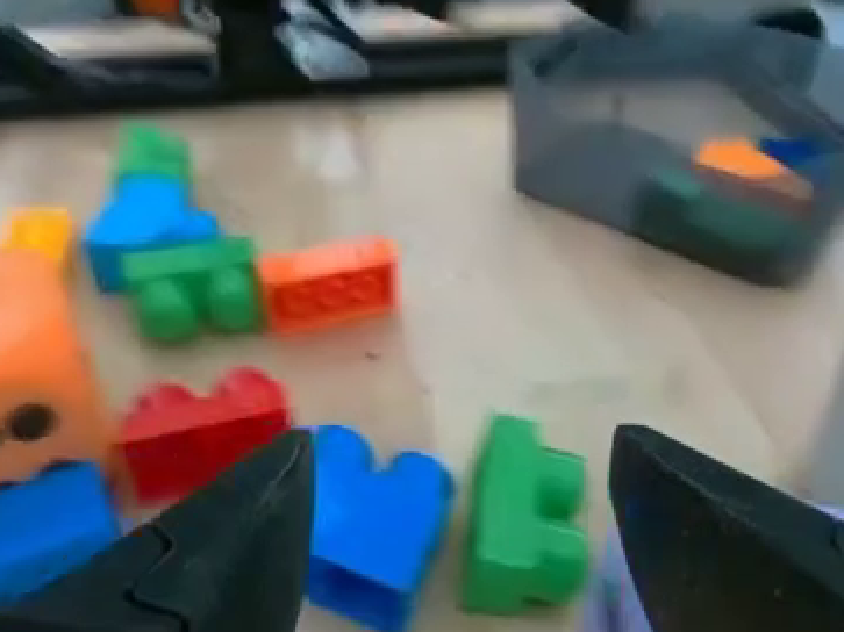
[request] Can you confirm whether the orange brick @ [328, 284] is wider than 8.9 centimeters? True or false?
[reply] false
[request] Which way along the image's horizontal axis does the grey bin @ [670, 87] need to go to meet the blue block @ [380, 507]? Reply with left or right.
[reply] left
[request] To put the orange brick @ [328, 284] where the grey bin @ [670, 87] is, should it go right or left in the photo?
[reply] right
